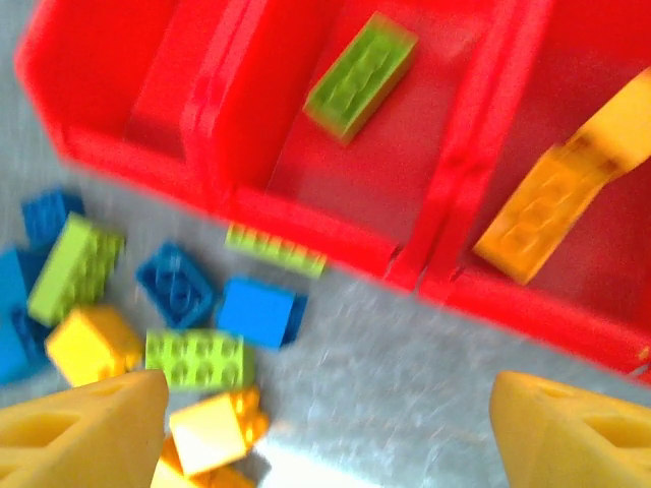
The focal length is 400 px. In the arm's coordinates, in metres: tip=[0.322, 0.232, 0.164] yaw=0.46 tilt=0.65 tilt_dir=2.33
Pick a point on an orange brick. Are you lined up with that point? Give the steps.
Orange brick: at (534, 219)
Going straight down, the gripper lands at: (384, 340)
Gap right in the picture ≈ 0.079 m
Gap up in the picture ≈ 0.063 m
Picture right, in the arm's axes = (cos(yaw), sin(yaw)) = (cos(0.46), sin(0.46)) = (0.896, 0.444)
Picture up, in the arm's axes = (-sin(yaw), cos(yaw)) = (-0.444, 0.896)
Move = gap right · picture right + gap up · picture up = 0.079 · (0.896, 0.444) + 0.063 · (-0.444, 0.896) = (0.043, 0.092) m
New position = tip + move = (0.322, 0.232) + (0.043, 0.092) = (0.365, 0.324) m
Distance to move = √(0.043² + 0.092²) = 0.102 m
Lined up (within 0.02 m)? 0.102 ≥ 0.02, so no
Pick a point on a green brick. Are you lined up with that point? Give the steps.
Green brick: at (361, 75)
Going straight down, the gripper lands at: (384, 340)
Gap right in the picture ≈ -0.008 m
Gap up in the picture ≈ 0.153 m
Picture right, in the arm's axes = (cos(yaw), sin(yaw)) = (cos(0.46), sin(0.46)) = (0.896, 0.444)
Picture up, in the arm's axes = (-sin(yaw), cos(yaw)) = (-0.444, 0.896)
Move = gap right · picture right + gap up · picture up = -0.008 · (0.896, 0.444) + 0.153 · (-0.444, 0.896) = (-0.075, 0.134) m
New position = tip + move = (0.322, 0.232) + (-0.075, 0.134) = (0.247, 0.366) m
Distance to move = √((-0.075)² + 0.134²) = 0.154 m
Lined up (within 0.02 m)? 0.154 ≥ 0.02, so no
